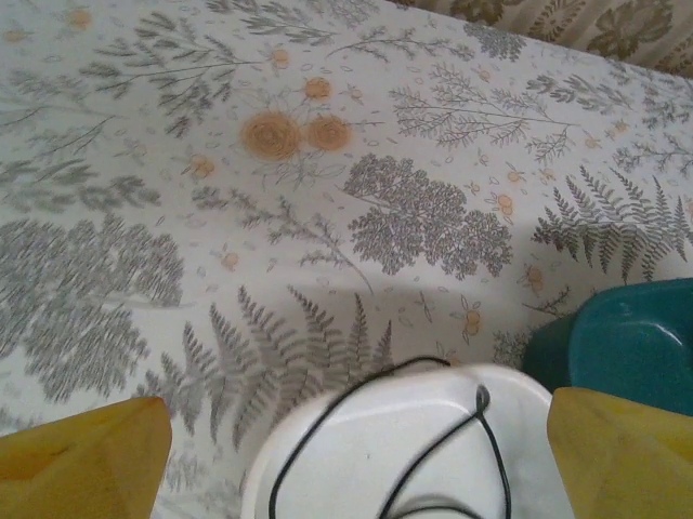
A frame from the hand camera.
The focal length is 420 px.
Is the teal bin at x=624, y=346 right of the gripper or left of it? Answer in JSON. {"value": "right"}
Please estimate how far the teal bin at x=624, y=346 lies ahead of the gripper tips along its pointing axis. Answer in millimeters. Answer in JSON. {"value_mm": 172}
